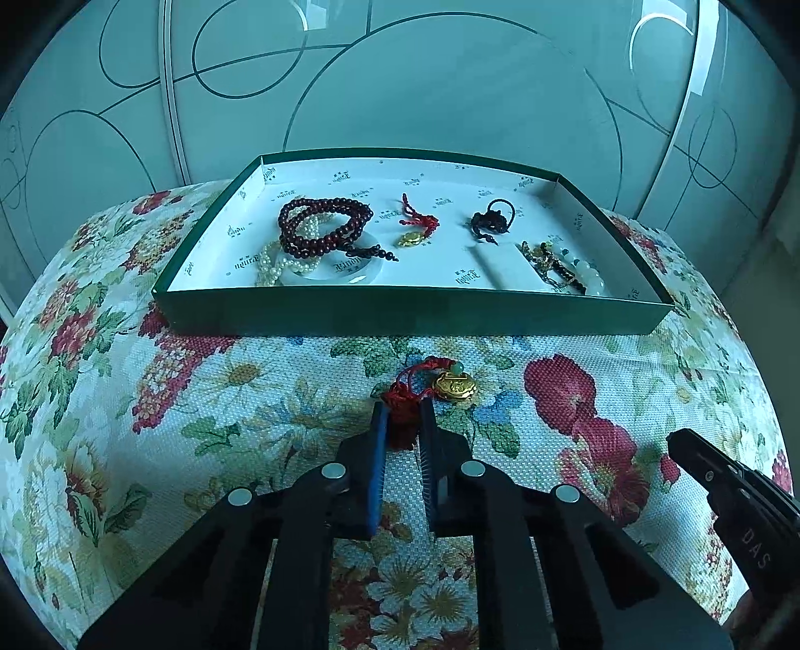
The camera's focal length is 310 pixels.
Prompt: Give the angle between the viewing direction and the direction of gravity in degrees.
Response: 41

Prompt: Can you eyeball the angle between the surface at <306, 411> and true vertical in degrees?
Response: 90

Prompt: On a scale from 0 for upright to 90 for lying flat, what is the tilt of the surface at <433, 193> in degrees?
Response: 88

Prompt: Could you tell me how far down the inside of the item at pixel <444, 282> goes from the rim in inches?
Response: 1.3

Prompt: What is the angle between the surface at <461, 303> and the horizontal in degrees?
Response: 87

